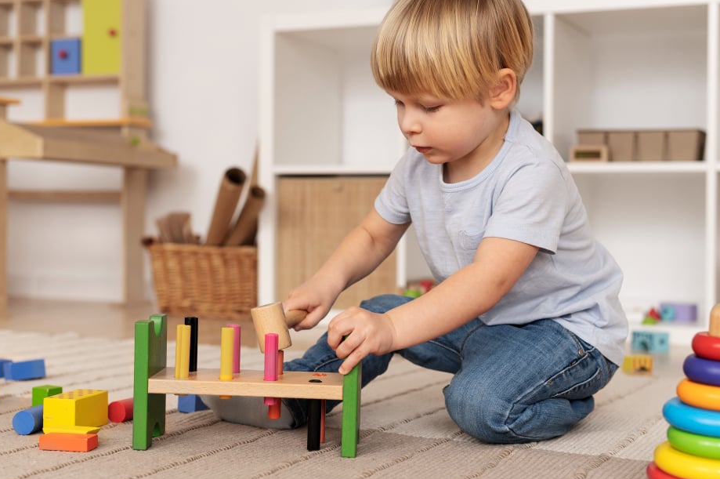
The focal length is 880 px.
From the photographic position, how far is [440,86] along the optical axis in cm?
86

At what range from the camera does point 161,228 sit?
2.09m

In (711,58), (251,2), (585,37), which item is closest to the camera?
(711,58)

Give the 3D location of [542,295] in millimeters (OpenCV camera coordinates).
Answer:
(203, 62, 980)

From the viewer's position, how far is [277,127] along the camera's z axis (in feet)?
6.46

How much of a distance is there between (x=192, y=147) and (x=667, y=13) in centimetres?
130

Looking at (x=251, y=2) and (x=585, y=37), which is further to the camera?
(x=251, y=2)

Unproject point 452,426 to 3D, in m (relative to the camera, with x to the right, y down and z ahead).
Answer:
(0.10, 0.21, 0.99)

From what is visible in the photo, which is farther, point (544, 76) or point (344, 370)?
point (544, 76)

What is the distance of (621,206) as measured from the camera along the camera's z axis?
204 centimetres

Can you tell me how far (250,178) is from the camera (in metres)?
2.32

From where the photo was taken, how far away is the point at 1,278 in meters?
2.03

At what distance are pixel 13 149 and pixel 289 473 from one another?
1.42 meters

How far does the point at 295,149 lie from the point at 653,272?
0.87 m

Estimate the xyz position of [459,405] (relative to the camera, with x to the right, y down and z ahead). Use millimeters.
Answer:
(101, 169, 898)

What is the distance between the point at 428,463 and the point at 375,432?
5.3 inches

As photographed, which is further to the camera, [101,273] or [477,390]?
[101,273]

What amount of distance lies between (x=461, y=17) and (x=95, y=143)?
4.80 ft

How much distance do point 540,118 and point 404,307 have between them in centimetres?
114

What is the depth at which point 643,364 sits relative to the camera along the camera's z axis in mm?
1399

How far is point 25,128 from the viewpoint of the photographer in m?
1.94

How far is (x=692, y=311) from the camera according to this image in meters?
1.83

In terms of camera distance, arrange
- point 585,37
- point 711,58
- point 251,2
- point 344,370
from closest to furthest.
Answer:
point 344,370
point 711,58
point 585,37
point 251,2
